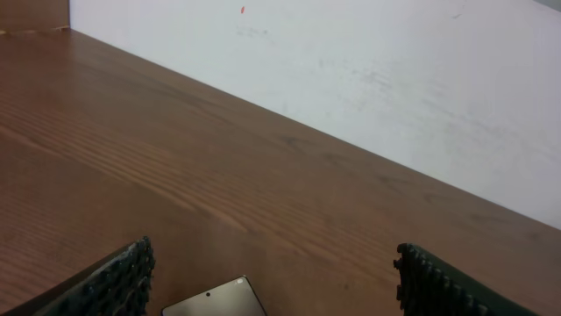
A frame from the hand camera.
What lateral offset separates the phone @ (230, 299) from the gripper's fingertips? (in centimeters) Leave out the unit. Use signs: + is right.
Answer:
-4.3
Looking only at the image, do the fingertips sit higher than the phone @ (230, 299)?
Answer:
yes
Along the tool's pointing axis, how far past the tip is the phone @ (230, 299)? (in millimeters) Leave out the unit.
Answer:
90
